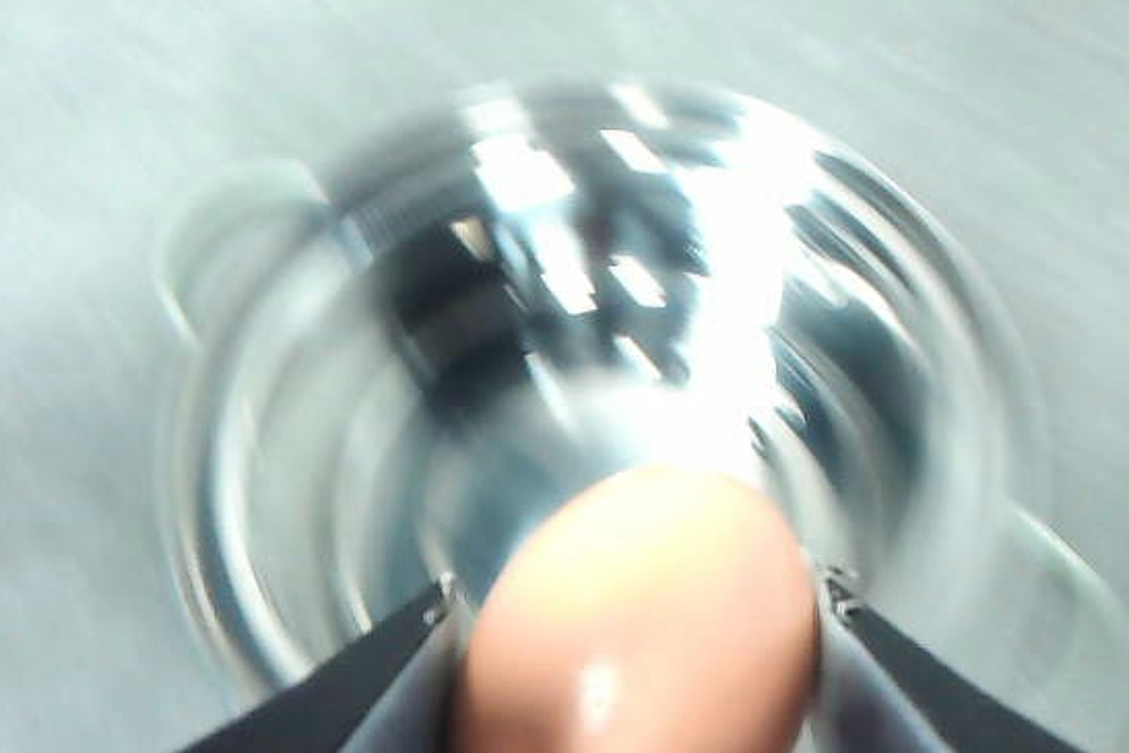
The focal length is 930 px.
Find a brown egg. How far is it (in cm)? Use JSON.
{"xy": [632, 696], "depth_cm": 9.9}
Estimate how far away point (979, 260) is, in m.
0.427
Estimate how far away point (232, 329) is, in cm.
26.5
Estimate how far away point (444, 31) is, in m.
0.483
